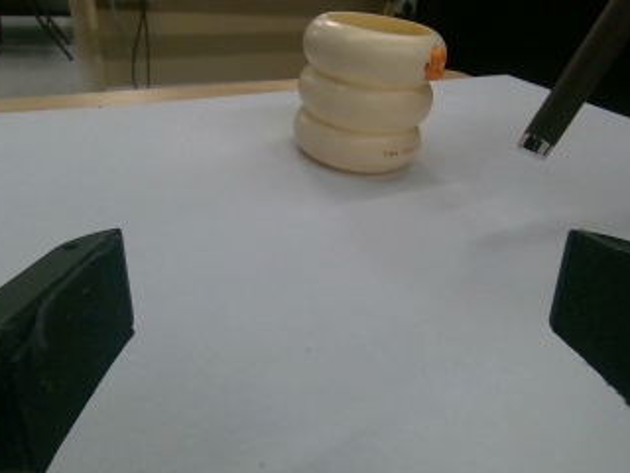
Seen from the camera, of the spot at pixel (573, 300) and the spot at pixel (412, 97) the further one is the spot at pixel (412, 97).
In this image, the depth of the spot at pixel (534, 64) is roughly 971 millimeters.
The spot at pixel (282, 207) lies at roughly 278 millimeters from the camera.
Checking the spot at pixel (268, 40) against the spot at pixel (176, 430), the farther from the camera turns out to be the spot at pixel (268, 40).
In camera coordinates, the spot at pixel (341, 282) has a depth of 226 millimeters.
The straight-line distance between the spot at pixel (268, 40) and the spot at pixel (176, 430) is 1601 millimeters.
